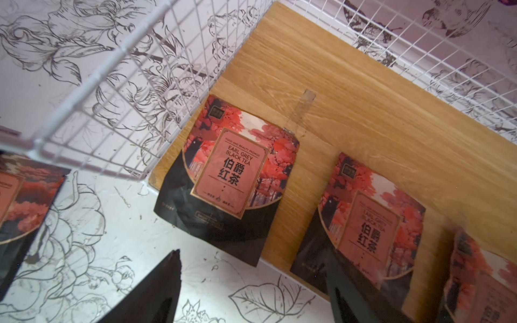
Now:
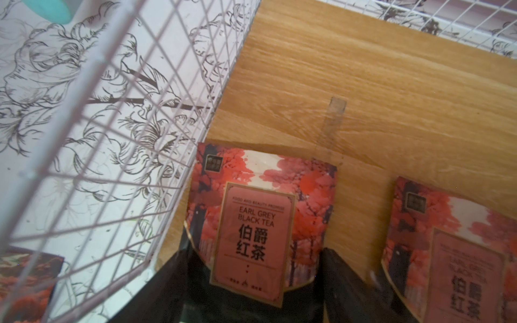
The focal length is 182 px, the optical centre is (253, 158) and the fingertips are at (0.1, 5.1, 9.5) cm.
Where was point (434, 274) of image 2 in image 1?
[351, 219]
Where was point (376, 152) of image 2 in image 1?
[329, 133]
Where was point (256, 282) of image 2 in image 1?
[227, 198]
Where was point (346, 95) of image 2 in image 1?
[316, 90]
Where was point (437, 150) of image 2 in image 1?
[371, 142]
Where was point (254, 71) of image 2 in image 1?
[253, 56]
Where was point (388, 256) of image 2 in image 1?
[323, 202]
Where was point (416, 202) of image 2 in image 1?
[349, 171]
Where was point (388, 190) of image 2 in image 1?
[332, 161]
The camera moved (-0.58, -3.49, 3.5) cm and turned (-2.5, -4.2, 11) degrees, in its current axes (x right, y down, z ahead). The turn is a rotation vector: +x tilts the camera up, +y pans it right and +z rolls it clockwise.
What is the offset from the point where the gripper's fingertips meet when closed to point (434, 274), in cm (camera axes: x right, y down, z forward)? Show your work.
Same point in image 1: (351, 219)
Lens distortion: small
Corrected for the turn = (351, 219) rotated by (2.5, 4.2, -11) degrees = (377, 191)
Disparity in y = 191 − 274 = -83 px
Pixels from centre = 191 − 158 = 33 px
Depth = (focal length × move down − pixels from centre × move ahead) ÷ disparity = (182 × (-3.49) − 33 × 3.5) ÷ (-83) = (-635.18 − 115.5) ÷ (-83) = -750.68 ÷ (-83) = 9.0 cm
Right of the camera ≈ 9.0 cm
Down from the camera ≈ 5.4 cm
From the fingertips = (right, down, depth) − fingertips = (9.0, 5.4, 9.0) − (0.1, 5.1, 9.5) = (8.9, 0.3, -0.5) cm
Between the fingers? no
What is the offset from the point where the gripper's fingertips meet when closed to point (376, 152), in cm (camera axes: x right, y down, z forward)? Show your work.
Same point in image 1: (329, 133)
Lens distortion: small
Corrected for the turn = (329, 133) rotated by (2.5, 4.2, -11) degrees = (339, 108)
Disparity in y = 108 − 152 = -44 px
Pixels from centre = 108 − 158 = -50 px
Depth = (focal length × move down − pixels from centre × move ahead) ÷ disparity = (182 × (-3.49) − (-50) × 3.5) ÷ (-44) = (-635.18 − (-175)) ÷ (-44) = -460.18 ÷ (-44) = 10.5 cm
Right of the camera = (x − centre x) × depth ÷ focal length = (376 − 253) × 10.5 ÷ 182 = 7.1 cm
Down from the camera = (y − centre y) × depth ÷ focal length = (152 − 158) × 10.5 ÷ 182 = -0.3 cm
From the fingertips = (right, down, depth) − fingertips = (7.1, -0.3, 10.5) − (0.1, 5.1, 9.5) = (7.0, -5.4, 1.0) cm
Between the fingers? no
